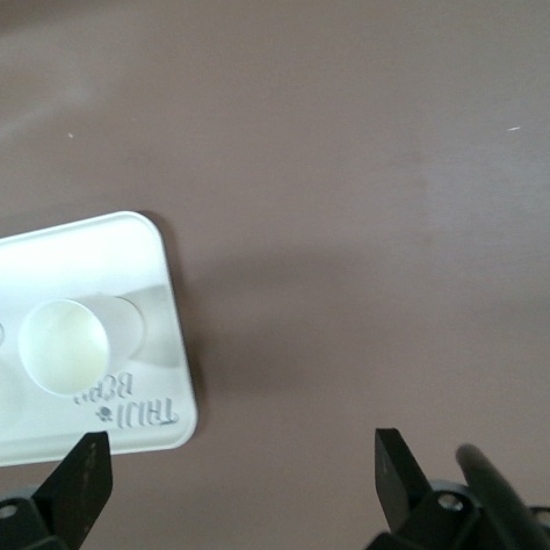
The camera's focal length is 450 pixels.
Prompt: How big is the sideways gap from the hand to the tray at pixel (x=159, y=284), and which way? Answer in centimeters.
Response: 8.9cm left

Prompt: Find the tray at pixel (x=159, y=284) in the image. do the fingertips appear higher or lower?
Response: lower

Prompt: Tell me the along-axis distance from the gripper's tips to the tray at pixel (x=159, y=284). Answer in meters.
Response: 0.251m

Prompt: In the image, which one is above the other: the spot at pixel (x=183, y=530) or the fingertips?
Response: the fingertips

